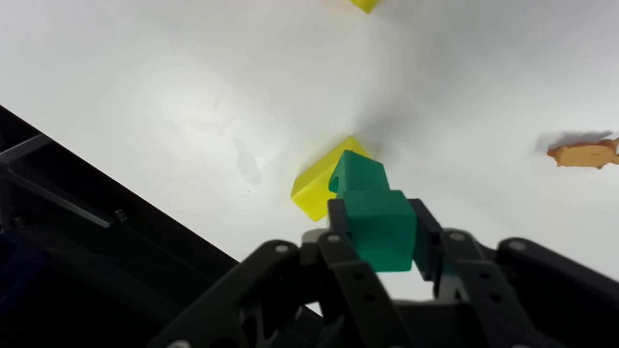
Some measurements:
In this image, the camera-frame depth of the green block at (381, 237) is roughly 0.15 metres.
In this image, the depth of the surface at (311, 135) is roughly 0.27 metres.
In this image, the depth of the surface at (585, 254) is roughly 0.30 metres.
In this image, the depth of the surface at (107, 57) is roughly 0.25 metres.
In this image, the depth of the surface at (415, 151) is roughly 0.27 metres.
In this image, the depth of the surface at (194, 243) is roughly 1.23 metres.
